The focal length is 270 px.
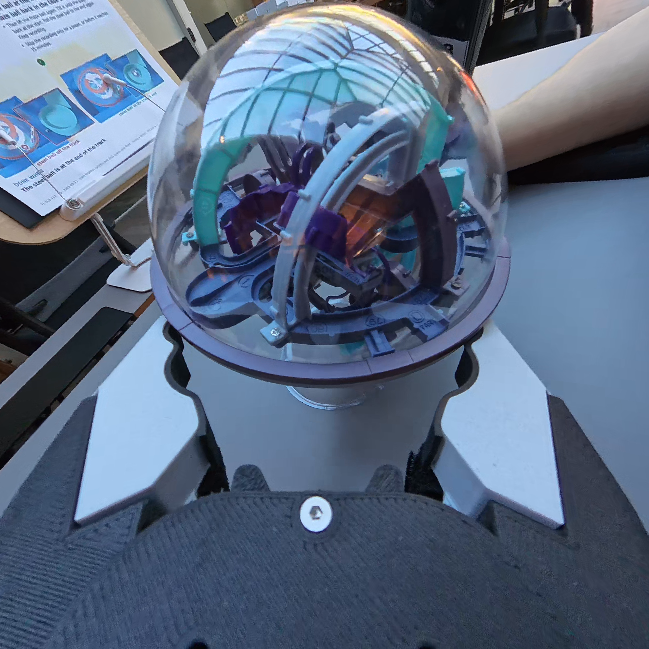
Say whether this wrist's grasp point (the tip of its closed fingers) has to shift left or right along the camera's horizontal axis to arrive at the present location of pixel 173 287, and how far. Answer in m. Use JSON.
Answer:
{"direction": "left", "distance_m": 0.056}

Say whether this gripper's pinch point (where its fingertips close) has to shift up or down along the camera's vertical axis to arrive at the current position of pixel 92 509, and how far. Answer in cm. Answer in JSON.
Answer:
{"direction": "down", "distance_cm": 5.2}

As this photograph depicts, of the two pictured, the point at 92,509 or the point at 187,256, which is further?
the point at 187,256

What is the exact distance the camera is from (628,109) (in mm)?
248

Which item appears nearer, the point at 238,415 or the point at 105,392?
the point at 105,392

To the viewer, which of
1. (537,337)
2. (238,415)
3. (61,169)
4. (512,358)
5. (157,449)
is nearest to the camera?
(157,449)

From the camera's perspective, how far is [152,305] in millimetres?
403

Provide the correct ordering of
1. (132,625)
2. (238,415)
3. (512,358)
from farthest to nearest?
(238,415) → (512,358) → (132,625)

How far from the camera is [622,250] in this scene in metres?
0.22

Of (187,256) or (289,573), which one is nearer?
(289,573)

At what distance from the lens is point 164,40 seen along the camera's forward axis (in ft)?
12.36

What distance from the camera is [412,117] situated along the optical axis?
0.09 meters

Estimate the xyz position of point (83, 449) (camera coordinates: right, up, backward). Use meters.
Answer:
(-0.058, -0.030, -0.065)

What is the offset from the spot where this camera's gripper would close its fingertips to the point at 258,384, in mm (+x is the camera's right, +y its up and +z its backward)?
(-61, -70, -102)

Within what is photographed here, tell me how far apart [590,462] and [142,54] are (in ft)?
2.03

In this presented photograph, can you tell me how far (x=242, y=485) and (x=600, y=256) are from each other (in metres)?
0.30

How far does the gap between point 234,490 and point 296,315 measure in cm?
5.3

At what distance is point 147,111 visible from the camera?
0.38m

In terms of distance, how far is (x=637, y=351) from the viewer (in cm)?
17.3

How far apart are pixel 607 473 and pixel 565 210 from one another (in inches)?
11.63

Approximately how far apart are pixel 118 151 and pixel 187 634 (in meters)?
0.49

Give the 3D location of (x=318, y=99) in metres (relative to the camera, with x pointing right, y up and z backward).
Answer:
(-0.002, 0.070, -0.085)

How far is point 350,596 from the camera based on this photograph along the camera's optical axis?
0.04 m

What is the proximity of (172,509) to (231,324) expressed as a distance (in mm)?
55

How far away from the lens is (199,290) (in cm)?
9.8

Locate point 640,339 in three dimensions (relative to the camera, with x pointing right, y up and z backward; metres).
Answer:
(0.205, -0.010, -0.176)

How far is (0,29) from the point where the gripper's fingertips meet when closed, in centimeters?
48.6
